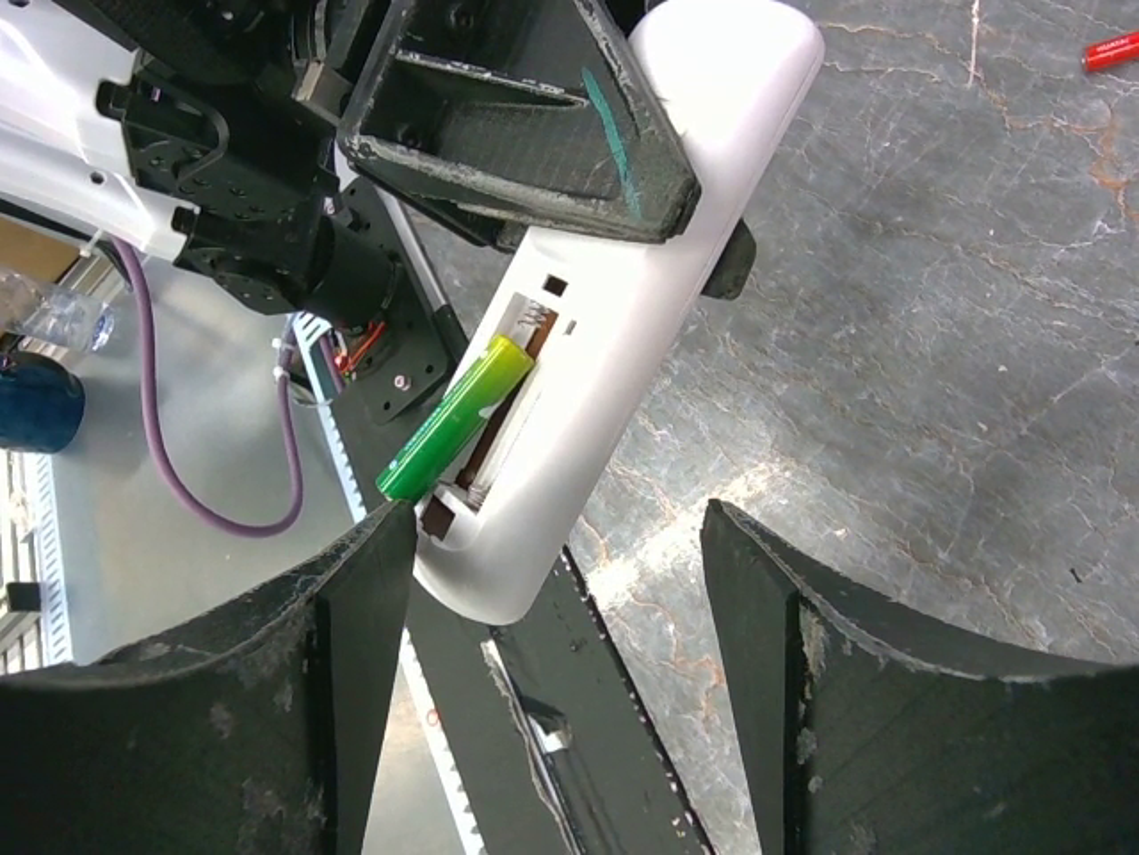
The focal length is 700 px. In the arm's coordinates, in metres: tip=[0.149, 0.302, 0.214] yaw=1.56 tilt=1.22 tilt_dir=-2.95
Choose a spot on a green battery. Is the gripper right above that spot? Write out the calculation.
Green battery: pixel (500, 369)
Spot straight below the gripper: (555, 513)
Gap right in the image ≈ -0.004 m
Gap up in the image ≈ 0.029 m
Image right, in the arm's axes = (cos(yaw), sin(yaw)) = (cos(1.56), sin(1.56)) = (0.011, 1.000)
Image up, in the arm's axes = (-sin(yaw), cos(yaw)) = (-1.000, 0.011)
Move = gap right · image right + gap up · image up = -0.004 · (0.011, 1.000) + 0.029 · (-1.000, 0.011) = (-0.029, -0.004) m
Goal = tip + move = (0.149, 0.302) + (-0.029, -0.004) = (0.120, 0.298) m
Distance to move = √((-0.029)² + (-0.004)²) = 0.029 m
Lined up (within 0.02 m)? 0.029 ≥ 0.02, so no
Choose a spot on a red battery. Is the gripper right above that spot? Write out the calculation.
Red battery: pixel (1113, 52)
Spot straight below the gripper: (555, 513)
Gap right in the image ≈ 0.162 m
Gap up in the image ≈ 0.205 m
Image right, in the arm's axes = (cos(yaw), sin(yaw)) = (cos(1.56), sin(1.56)) = (0.011, 1.000)
Image up, in the arm's axes = (-sin(yaw), cos(yaw)) = (-1.000, 0.011)
Move = gap right · image right + gap up · image up = 0.162 · (0.011, 1.000) + 0.205 · (-1.000, 0.011) = (-0.203, 0.164) m
Goal = tip + move = (0.149, 0.302) + (-0.203, 0.164) = (-0.054, 0.466) m
Distance to move = √((-0.203)² + 0.164²) = 0.261 m
Lined up (within 0.02 m)? 0.261 ≥ 0.02, so no
